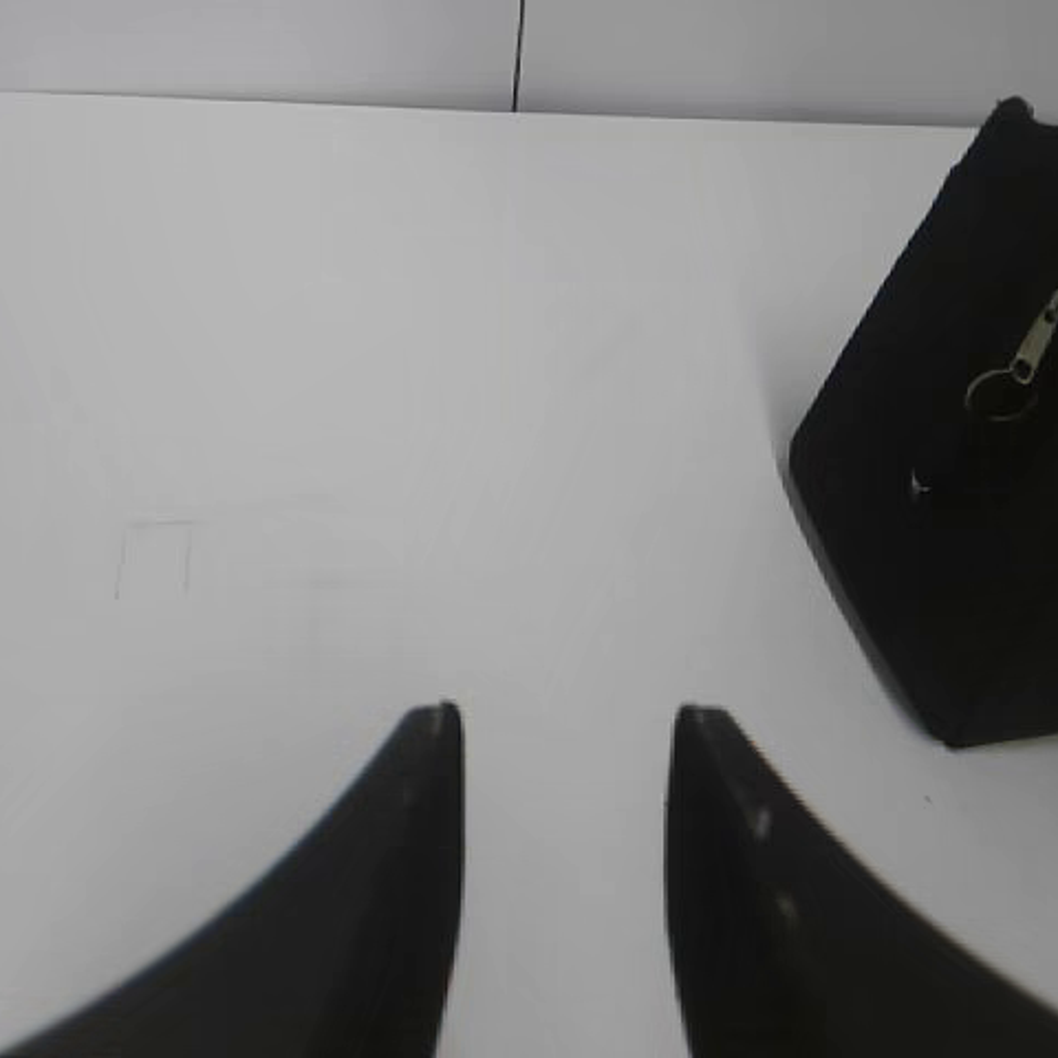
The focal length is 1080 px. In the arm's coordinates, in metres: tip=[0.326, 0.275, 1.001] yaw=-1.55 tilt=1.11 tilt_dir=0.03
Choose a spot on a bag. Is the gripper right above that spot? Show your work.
Bag: at (1001, 446)
Where the gripper would land: below the image
Error right in the image ≈ 0.153 m
Error up in the image ≈ 0.215 m
Image right, in the arm's axes = (cos(yaw), sin(yaw)) = (cos(-1.55), sin(-1.55)) = (0.021, -1.000)
Image up, in the arm's axes = (-sin(yaw), cos(yaw)) = (1.000, 0.021)
Move = error right × image right + error up × image up = 0.153 × (0.021, -1.000) + 0.215 × (1.000, 0.021) = (0.218, -0.148) m
New position = tip + move = (0.326, 0.275) + (0.218, -0.148) = (0.544, 0.127) m
Length of the move = √(0.218² + (-0.148)²) = 0.263 m
Lined up (within 0.02 m)? 0.263 ≥ 0.02, so no
